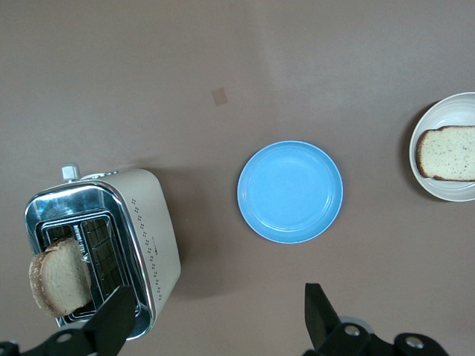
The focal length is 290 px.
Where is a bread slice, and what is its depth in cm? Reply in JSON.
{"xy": [60, 277], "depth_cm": 38.9}
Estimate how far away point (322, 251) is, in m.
0.581
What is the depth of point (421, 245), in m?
0.571
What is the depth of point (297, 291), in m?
0.595
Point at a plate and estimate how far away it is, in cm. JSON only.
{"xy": [291, 185], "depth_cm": 55.4}
